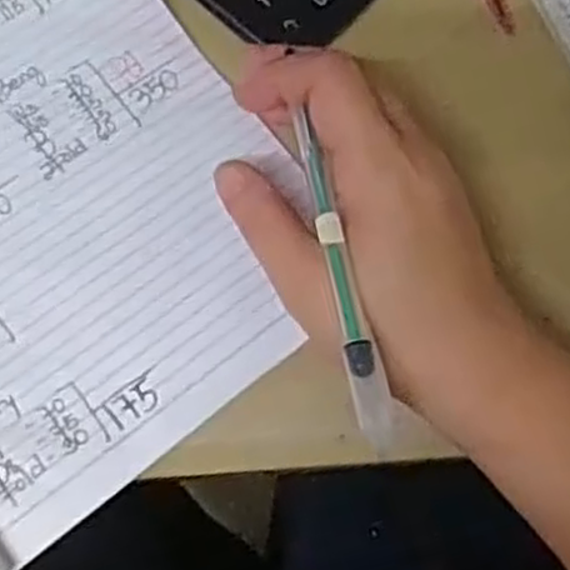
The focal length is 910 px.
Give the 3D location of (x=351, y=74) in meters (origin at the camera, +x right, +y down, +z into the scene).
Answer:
(0.023, -0.073, 0.310)

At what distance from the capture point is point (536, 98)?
1.318 feet

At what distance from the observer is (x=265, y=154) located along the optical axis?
37.6cm

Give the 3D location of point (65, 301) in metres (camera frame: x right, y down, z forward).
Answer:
(-0.087, 0.006, 0.359)

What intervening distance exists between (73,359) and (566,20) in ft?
0.865

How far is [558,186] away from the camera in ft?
1.286

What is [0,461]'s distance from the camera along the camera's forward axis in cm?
33.5

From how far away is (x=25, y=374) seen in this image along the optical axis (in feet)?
1.140

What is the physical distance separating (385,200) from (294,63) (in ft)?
0.193

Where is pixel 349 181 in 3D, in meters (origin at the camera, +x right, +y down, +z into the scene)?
(0.022, -0.035, 0.308)

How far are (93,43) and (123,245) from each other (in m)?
0.093

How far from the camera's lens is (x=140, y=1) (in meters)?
0.387

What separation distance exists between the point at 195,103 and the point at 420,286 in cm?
13.9

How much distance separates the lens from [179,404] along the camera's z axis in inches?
13.74

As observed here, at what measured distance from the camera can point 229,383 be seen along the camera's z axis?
35.0cm

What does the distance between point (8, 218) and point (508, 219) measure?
208 millimetres

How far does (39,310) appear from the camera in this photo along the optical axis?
14.02 inches
